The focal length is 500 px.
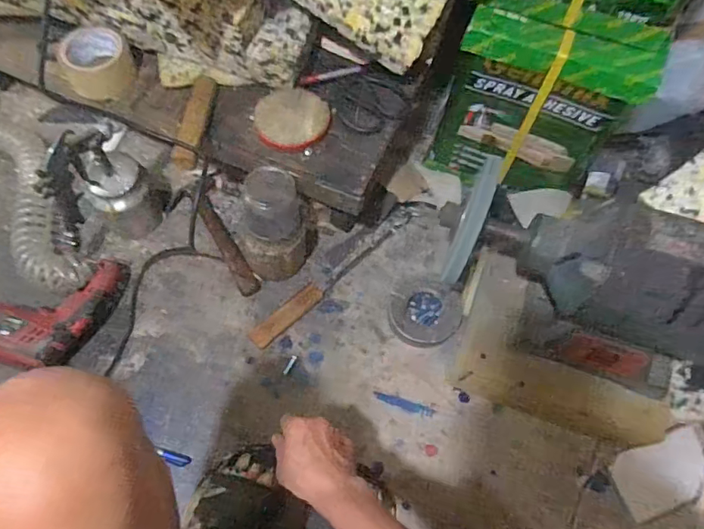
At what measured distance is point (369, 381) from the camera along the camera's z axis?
754 millimetres

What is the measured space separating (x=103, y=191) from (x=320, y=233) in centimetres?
35.4

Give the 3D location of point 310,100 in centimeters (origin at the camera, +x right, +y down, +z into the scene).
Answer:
(-6.3, -23.2, 72.1)

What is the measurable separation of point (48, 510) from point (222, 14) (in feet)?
2.038

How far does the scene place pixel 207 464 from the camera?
2.208 ft

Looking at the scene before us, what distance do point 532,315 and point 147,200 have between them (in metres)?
0.647

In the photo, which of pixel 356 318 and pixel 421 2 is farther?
pixel 356 318

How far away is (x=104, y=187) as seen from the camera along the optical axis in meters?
0.733

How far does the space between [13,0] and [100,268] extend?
0.441 m

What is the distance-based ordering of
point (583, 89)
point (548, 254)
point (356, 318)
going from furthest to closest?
1. point (356, 318)
2. point (583, 89)
3. point (548, 254)

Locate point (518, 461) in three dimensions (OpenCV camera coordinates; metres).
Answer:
(0.231, 0.279, 0.716)

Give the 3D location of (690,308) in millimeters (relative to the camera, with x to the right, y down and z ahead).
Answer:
(345, 47, 550)

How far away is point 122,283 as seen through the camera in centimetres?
77.8

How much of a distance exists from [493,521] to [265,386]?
369mm

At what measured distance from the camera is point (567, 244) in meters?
0.589

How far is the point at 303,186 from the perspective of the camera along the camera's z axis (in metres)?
0.703

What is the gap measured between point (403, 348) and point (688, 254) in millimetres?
384

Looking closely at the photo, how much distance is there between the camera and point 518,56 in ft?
2.293

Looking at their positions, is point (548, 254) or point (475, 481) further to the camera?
point (475, 481)

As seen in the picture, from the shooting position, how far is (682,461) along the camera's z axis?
70.7cm

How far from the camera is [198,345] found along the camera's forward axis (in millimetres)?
761

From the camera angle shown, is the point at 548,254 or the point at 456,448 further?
the point at 456,448

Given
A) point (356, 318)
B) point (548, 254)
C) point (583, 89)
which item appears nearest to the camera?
point (548, 254)
